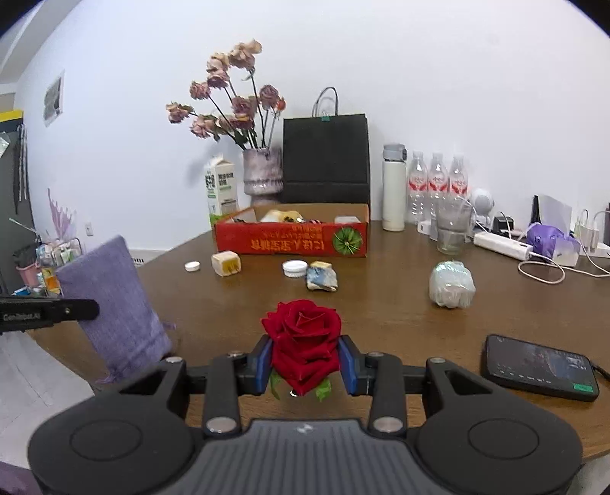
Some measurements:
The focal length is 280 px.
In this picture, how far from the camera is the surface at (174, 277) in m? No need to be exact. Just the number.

0.50

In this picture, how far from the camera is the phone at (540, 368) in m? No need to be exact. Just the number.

0.20

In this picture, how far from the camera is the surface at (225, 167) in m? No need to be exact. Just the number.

0.77

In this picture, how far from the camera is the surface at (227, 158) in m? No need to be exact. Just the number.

0.94

